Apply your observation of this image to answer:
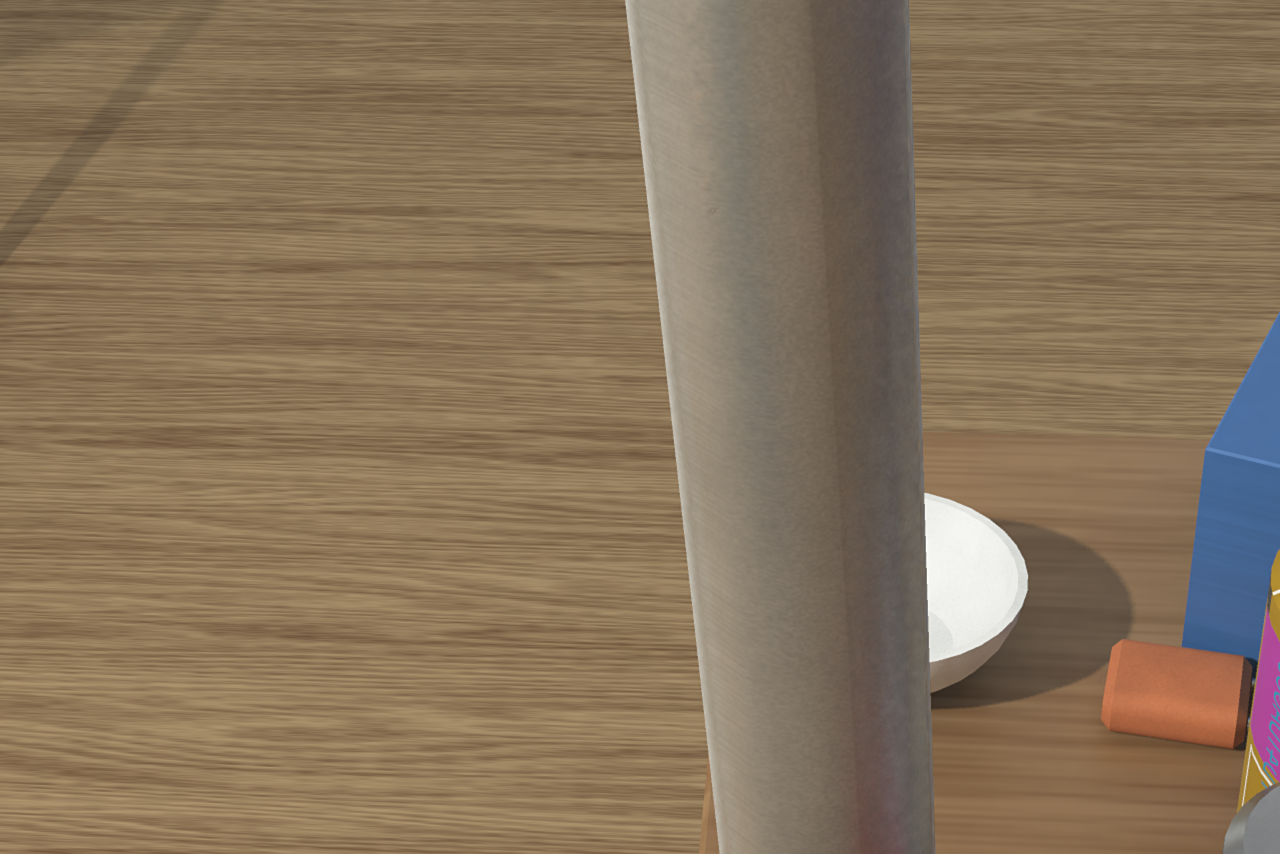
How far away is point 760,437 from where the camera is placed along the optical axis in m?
0.440

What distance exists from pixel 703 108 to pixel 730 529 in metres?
0.089

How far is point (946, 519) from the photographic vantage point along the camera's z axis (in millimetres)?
843

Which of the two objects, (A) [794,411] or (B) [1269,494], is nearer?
(A) [794,411]

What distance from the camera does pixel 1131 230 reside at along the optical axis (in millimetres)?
2395

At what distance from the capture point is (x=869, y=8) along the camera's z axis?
0.393 metres

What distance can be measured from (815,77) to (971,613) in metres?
0.459

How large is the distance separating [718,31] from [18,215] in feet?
7.134

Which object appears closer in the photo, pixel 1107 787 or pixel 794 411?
pixel 794 411

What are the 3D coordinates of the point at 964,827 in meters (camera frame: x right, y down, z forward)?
(0.096, 0.119, 0.763)

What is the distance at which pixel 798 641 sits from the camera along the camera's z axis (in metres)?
0.470

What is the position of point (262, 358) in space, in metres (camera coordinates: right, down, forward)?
(-0.330, -0.060, 2.252)

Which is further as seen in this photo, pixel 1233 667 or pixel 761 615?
pixel 1233 667

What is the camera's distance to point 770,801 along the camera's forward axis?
19.72 inches

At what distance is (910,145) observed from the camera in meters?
0.424

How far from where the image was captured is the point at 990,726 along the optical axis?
800mm

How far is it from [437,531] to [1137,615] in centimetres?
123.7
